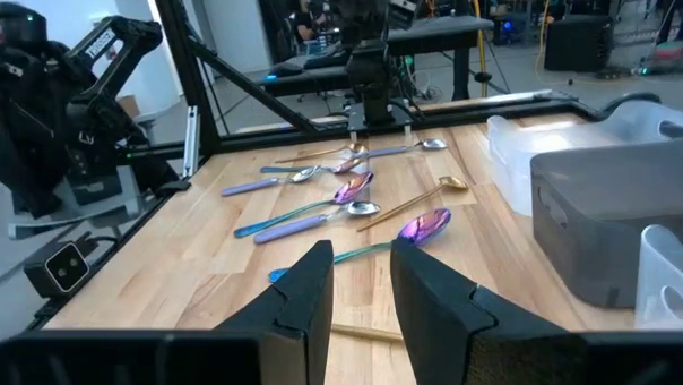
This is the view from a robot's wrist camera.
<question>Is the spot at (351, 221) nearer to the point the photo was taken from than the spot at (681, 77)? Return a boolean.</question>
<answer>True</answer>
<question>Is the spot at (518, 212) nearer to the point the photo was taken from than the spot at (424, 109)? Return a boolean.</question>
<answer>True</answer>
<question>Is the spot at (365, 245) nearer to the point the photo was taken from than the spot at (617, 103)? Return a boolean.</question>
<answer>True</answer>
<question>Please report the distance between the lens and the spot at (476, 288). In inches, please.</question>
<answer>3.0 inches</answer>
